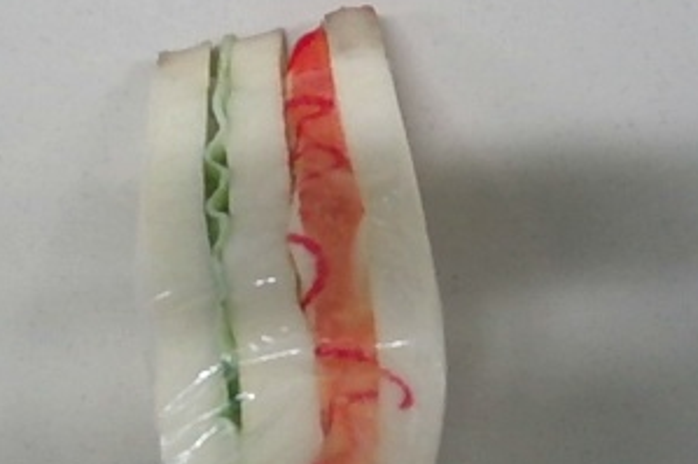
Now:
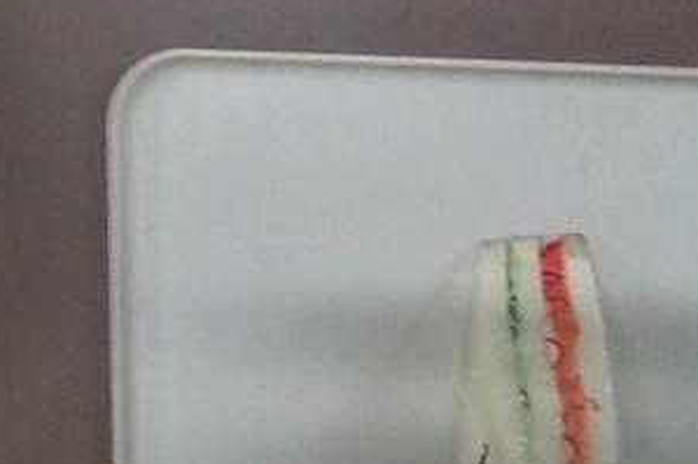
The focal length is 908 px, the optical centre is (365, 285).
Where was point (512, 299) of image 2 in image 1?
[214, 165]
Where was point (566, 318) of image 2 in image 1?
[336, 188]
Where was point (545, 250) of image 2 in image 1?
[293, 54]
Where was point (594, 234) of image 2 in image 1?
[393, 2]
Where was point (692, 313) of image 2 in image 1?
[621, 144]
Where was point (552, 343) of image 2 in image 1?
[301, 247]
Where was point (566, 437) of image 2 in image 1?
out of view
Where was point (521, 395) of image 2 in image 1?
[223, 377]
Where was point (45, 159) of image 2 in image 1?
out of view
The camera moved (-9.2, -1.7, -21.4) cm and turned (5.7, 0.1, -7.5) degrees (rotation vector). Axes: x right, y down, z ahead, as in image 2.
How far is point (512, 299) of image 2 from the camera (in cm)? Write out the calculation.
In image 1: (214, 165)
Lens distortion: small
Corrected for the turn = (214, 165) rotated by (-5.7, -0.1, 7.5) degrees = (225, 237)
Disparity in x = 225 - 512 = -287 px
Pixels from centre = 225 - 365 = -140 px
Depth = (focal length * move right - pixels from centre * move ahead) / disparity = (908 * (-9.2) - (-140) * (-21.4)) / (-287) = (-8353.6 - 2996) / (-287) = -11349.6 / (-287) = 39.5 cm
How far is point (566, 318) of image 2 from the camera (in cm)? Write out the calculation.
In image 1: (336, 188)
Lens distortion: small
Corrected for the turn = (336, 188) rotated by (-5.7, -0.1, 7.5) degrees = (342, 275)
Disparity in x = 342 - 566 = -224 px
Pixels from centre = 342 - 365 = -23 px
Depth = (focal length * move right - pixels from centre * move ahead) / disparity = (908 * (-9.2) - (-23) * (-21.4)) / (-224) = (-8353.6 - 492.2) / (-224) = -8845.8 / (-224) = 39.5 cm
